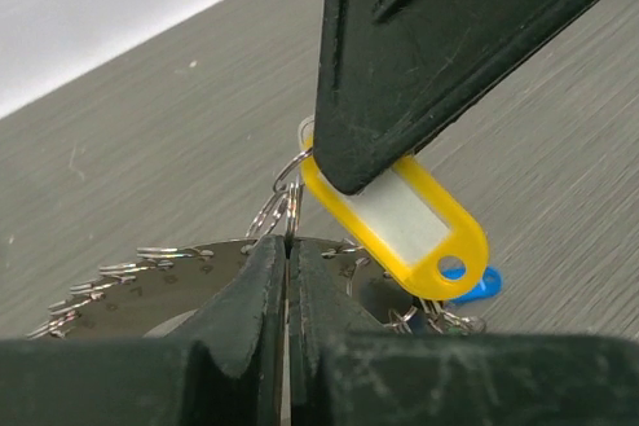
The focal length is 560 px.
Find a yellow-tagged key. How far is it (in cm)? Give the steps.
Position in the image: (419, 233)
Edge pixels: (365, 247), (434, 179)
Size in the image = sqrt((434 - 365)**2 + (247 - 179)**2) = 97 px
Actual size ~ 2.1 cm
Depth = focal length * actual size / size in the image = 560 * 2.1 / 97 = 12.1 cm
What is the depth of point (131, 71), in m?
0.63
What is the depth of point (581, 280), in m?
0.32
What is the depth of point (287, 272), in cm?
11.7
